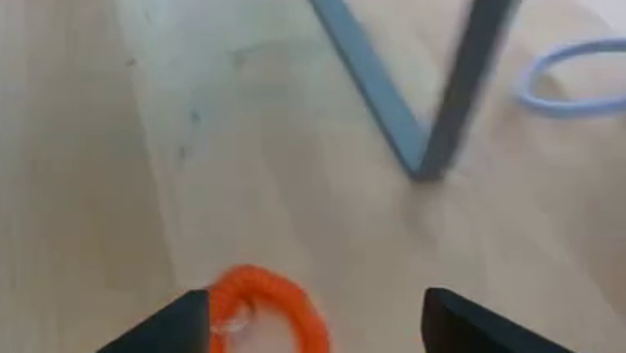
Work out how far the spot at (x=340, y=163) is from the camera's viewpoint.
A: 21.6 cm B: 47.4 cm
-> A
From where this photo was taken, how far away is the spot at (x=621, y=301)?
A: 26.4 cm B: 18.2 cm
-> B
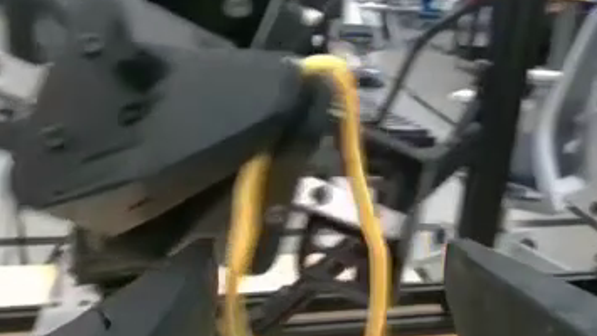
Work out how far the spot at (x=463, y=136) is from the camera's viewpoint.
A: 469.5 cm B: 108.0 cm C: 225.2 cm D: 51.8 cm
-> D
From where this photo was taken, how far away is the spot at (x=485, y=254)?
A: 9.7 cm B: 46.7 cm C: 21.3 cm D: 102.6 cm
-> A
